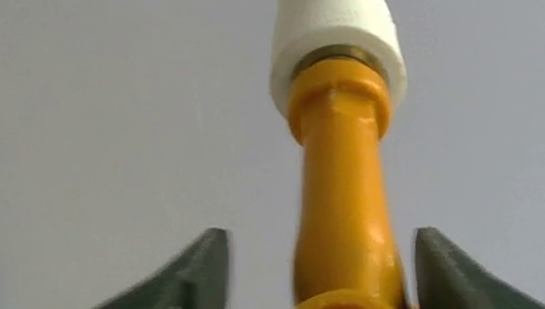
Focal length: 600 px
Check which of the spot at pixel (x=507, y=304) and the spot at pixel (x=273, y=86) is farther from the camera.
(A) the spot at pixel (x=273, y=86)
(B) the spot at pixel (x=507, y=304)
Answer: (A) the spot at pixel (x=273, y=86)
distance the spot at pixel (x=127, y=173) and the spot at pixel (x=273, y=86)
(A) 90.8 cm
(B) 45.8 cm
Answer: (B) 45.8 cm
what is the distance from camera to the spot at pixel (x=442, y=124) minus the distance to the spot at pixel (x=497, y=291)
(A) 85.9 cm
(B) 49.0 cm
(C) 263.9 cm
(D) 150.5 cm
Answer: (B) 49.0 cm
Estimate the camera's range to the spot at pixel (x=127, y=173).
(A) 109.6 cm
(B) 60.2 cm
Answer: (B) 60.2 cm
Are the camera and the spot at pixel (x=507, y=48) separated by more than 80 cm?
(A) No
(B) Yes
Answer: (A) No
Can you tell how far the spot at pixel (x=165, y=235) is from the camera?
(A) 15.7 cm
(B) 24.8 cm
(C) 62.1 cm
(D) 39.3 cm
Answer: (C) 62.1 cm
